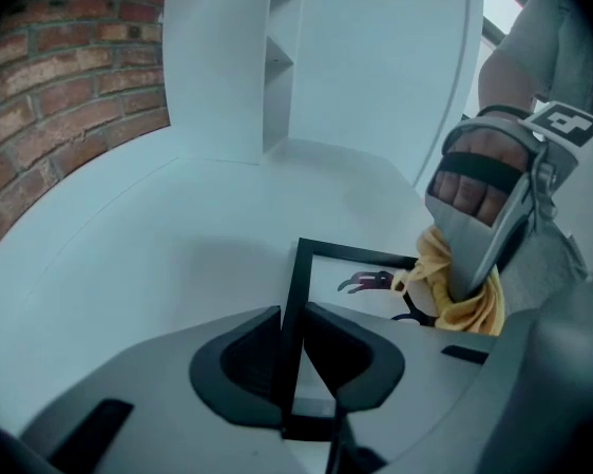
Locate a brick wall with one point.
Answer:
(35, 96)

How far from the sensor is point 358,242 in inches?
6.69

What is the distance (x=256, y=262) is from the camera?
137 millimetres

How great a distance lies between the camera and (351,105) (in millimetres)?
398

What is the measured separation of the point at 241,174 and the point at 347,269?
0.23 metres

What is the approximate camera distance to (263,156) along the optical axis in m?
0.33

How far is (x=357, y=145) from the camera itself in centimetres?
47.9

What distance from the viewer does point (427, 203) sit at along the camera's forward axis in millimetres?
129

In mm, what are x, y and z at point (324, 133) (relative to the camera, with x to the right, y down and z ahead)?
(97, -346, 470)

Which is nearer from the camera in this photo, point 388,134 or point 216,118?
point 216,118

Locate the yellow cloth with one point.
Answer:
(434, 260)

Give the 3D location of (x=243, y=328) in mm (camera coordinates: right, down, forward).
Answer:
(-28, 49, 75)

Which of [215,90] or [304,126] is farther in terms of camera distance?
[304,126]

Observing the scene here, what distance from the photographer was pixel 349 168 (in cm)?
33.4

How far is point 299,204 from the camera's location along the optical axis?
208 millimetres

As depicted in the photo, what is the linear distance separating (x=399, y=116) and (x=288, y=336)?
25.38 inches

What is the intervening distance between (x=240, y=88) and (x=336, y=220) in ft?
0.93

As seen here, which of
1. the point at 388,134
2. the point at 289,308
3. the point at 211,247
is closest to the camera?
the point at 289,308

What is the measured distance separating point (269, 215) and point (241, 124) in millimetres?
216
